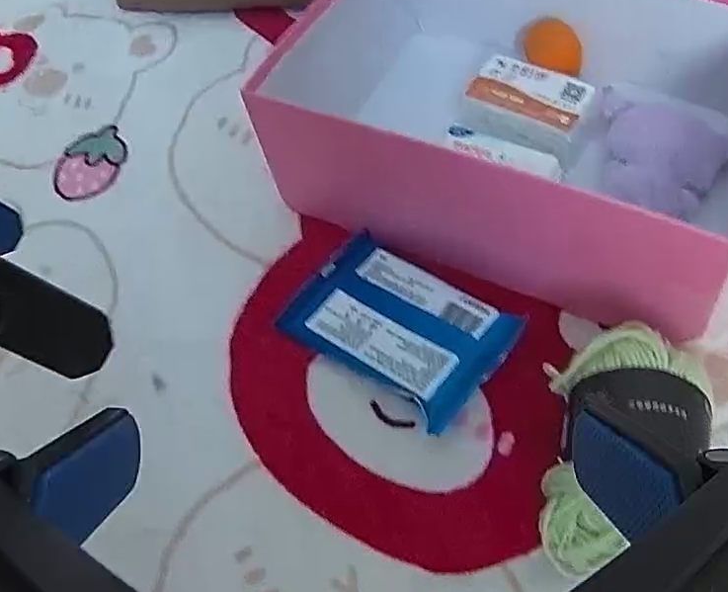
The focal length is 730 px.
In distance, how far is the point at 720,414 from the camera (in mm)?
355

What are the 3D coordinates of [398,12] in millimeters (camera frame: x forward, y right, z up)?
(499, 25, 202)

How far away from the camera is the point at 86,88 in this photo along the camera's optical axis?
22.47 inches

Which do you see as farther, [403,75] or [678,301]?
[403,75]

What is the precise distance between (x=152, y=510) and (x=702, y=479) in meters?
0.32

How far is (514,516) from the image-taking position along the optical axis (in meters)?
0.34

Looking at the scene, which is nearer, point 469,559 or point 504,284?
point 469,559

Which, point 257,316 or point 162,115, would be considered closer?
point 257,316

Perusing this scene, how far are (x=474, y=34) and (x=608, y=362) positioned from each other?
28.9cm

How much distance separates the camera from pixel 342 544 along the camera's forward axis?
340mm

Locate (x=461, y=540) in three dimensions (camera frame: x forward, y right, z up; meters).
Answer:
(0.336, 0.047, -0.117)

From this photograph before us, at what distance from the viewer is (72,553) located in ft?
0.22

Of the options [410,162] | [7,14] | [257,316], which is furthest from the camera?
[7,14]

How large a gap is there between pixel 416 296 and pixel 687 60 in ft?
0.80

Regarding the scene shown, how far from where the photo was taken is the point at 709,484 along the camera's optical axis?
0.08 m

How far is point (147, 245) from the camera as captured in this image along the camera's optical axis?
1.531ft

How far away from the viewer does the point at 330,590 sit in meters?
0.33

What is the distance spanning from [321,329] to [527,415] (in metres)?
0.12

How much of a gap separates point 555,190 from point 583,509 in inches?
5.54

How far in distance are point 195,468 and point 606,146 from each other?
315mm

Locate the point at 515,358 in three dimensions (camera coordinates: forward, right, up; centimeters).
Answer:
(38.8, 8.1, -3.4)

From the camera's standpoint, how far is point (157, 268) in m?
0.46

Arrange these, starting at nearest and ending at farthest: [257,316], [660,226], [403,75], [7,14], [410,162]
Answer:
[660,226], [410,162], [257,316], [403,75], [7,14]
